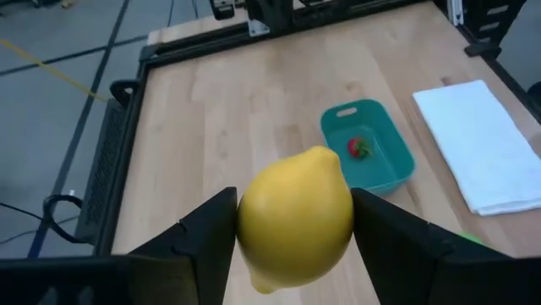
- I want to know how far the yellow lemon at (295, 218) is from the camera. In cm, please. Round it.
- approx. 8 cm
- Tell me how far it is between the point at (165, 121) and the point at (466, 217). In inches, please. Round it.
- approx. 23 in
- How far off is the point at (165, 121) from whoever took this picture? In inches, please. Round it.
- approx. 24 in
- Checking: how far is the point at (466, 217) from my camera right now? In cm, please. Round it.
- approx. 38 cm
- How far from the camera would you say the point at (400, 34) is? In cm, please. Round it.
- approx. 61 cm
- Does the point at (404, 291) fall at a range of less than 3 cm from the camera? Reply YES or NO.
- NO
